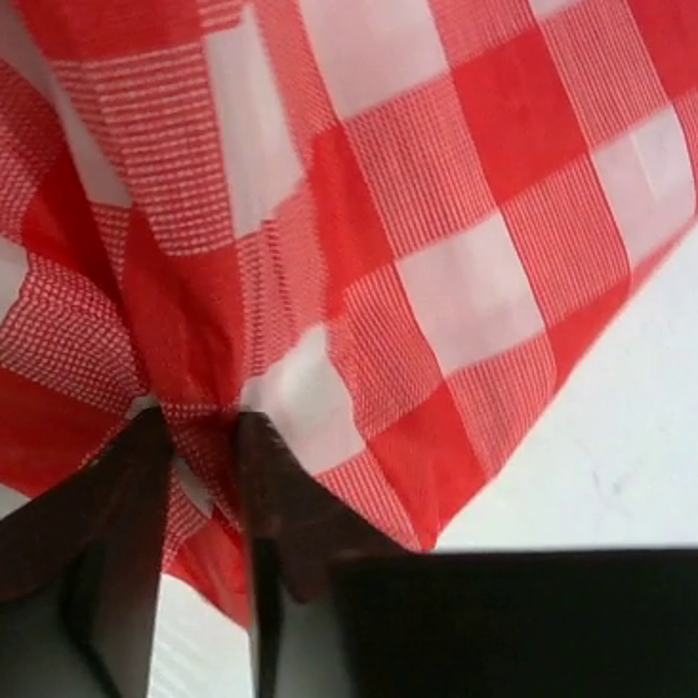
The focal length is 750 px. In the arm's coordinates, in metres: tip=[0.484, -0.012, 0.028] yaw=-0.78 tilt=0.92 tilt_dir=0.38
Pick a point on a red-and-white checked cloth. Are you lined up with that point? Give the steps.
Red-and-white checked cloth: at (430, 164)
Spot straight below the gripper: (214, 427)
Error right in the image ≈ 0.057 m
Error up in the image ≈ 0.056 m
Image right, in the arm's axes = (cos(yaw), sin(yaw)) = (cos(-0.78), sin(-0.78)) = (0.711, -0.703)
Image up, in the arm's axes = (-sin(yaw), cos(yaw)) = (0.703, 0.711)
Move = error right · image right + error up · image up = 0.057 · (0.711, -0.703) + 0.056 · (0.703, 0.711) = (0.080, 0.000) m
Target = tip + move = (0.484, -0.012) + (0.080, 0.000) = (0.564, -0.012) m
Distance to move = √(0.080² + 0.000²) = 0.080 m
Lined up (within 0.02 m)? 0.080 ≥ 0.02, so no
